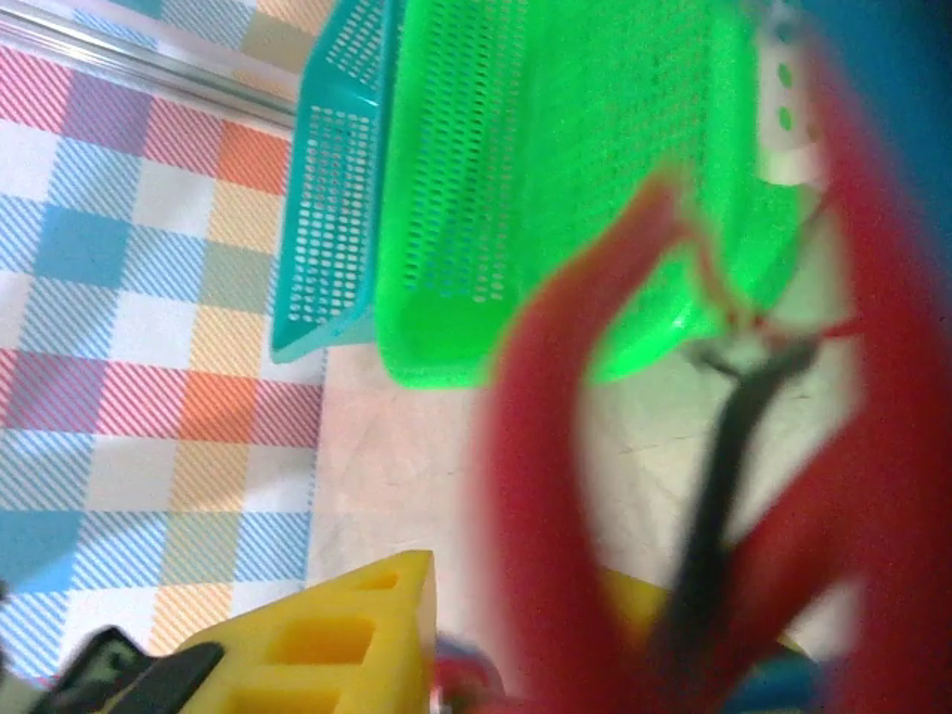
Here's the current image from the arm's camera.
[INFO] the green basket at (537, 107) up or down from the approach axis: up
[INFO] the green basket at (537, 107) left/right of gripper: right
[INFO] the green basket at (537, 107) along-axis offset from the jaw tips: 38.5 cm
